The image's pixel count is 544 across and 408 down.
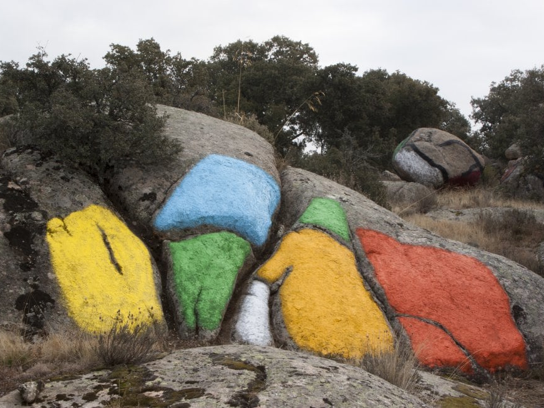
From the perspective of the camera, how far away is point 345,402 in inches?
150

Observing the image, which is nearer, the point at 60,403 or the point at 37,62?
the point at 60,403

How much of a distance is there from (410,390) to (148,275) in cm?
385

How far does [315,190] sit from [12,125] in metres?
5.43

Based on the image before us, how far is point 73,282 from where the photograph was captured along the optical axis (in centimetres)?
666

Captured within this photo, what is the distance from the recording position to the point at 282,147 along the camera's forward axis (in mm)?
24926

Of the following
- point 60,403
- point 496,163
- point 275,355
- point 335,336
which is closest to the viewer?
point 60,403

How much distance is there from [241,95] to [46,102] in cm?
1972

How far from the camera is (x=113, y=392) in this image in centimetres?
387

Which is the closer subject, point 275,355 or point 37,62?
point 275,355

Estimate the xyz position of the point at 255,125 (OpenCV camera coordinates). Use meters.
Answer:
(-0.44, -2.07, 14.28)

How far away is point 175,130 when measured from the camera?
34.6 feet

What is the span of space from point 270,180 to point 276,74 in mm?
19688

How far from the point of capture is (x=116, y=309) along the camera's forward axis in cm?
662

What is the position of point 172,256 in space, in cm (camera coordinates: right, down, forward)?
(-145, 76, 787)

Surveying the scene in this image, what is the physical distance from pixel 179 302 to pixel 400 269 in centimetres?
363

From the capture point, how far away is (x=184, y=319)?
7.11 meters

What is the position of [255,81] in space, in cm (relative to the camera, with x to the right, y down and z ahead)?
(-89, -655, 2891)

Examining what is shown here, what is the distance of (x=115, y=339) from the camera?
14.8 feet

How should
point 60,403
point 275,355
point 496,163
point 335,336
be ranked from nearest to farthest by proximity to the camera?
point 60,403 < point 275,355 < point 335,336 < point 496,163

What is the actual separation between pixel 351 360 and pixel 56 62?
21.9ft

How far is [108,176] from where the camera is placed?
901 centimetres
